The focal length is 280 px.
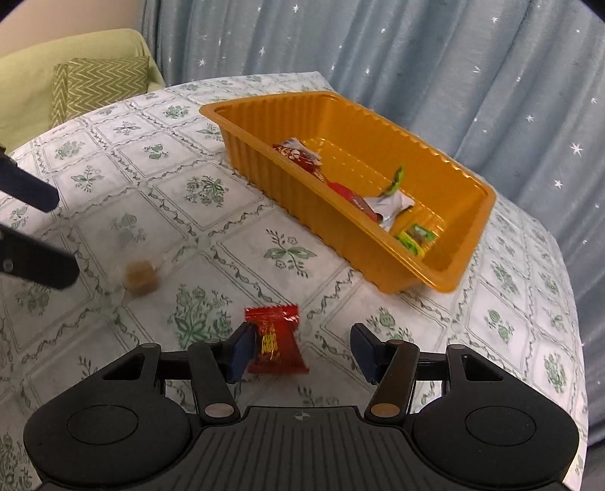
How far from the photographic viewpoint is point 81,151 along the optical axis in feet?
0.822

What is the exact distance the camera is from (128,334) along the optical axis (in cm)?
14.6

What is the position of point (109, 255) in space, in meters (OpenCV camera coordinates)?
(-0.143, -0.004, 0.176)

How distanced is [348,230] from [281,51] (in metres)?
0.794

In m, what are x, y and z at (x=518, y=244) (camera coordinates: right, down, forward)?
(0.346, -0.026, 0.356)

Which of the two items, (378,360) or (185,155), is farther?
(185,155)

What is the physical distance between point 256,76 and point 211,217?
524 millimetres

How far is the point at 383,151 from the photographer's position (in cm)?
33.3

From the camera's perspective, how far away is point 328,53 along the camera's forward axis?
62.0 centimetres

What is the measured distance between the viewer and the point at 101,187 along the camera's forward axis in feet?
0.721

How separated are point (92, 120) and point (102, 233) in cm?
27.3

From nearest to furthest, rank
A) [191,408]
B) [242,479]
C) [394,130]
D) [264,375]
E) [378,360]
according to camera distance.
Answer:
[242,479] → [378,360] → [191,408] → [264,375] → [394,130]

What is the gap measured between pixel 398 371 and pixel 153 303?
154 millimetres

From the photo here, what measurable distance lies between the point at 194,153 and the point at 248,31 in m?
0.712

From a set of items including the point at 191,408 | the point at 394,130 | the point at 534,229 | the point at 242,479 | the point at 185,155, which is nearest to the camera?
the point at 242,479

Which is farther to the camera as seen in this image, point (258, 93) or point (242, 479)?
point (258, 93)

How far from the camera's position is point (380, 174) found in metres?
0.346

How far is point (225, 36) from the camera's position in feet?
2.538

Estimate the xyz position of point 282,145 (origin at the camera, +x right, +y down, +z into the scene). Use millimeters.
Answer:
(-22, -127, 292)

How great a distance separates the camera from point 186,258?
19.6cm

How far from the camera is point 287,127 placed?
1.082 feet

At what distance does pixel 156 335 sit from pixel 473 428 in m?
0.164

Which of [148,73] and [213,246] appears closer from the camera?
[213,246]
